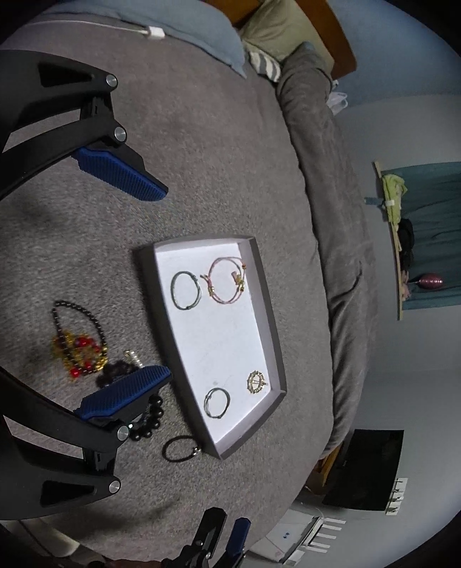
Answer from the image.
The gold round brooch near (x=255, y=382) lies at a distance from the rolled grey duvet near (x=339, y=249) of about 55 cm.
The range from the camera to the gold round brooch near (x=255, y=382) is 35 cm.
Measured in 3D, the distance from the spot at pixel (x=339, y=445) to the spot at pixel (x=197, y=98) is 190 cm.
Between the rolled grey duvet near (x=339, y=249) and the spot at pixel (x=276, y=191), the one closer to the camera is the spot at pixel (x=276, y=191).
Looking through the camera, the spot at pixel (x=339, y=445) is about 108 cm away.
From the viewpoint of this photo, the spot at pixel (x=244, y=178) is 40 cm away.
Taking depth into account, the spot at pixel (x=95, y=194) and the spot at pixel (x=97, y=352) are 16 cm apart.
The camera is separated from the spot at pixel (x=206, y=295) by 30 cm.
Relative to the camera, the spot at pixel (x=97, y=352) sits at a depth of 17 cm.
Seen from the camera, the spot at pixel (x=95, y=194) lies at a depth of 19 cm.
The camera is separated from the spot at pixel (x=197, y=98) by 32 cm.
